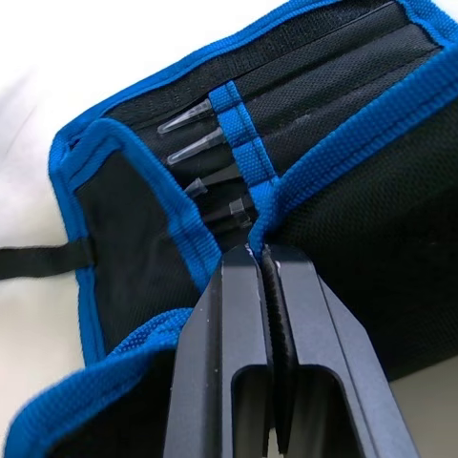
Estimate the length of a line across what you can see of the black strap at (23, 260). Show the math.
True span ≈ 1.3 cm
Edge pixels: (22, 248), (26, 276)
Span in pixels = sqrt((26 - 22)^2 + (276 - 248)^2) = 28 px
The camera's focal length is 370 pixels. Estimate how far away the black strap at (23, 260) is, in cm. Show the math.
Depth = focal length * true span / span in pixels = 370 * 1.3 / 28 = 17.2 cm
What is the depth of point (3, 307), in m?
0.18
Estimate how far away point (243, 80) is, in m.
0.15
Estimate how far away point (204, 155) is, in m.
0.15
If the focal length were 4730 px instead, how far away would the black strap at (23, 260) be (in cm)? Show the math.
Depth = focal length * true span / span in pixels = 4730 * 1.3 / 28 = 219.6 cm
